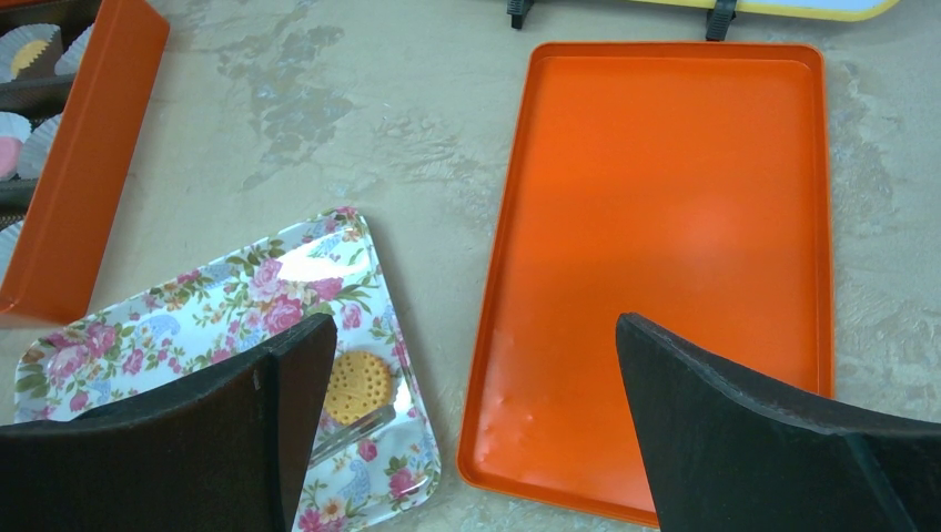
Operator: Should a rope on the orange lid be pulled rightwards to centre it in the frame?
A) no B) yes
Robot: A)
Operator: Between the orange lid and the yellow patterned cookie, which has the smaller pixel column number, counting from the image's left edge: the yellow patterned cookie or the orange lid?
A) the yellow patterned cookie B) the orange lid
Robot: A)
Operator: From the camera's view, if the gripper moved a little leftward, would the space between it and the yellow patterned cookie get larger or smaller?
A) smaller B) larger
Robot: A)
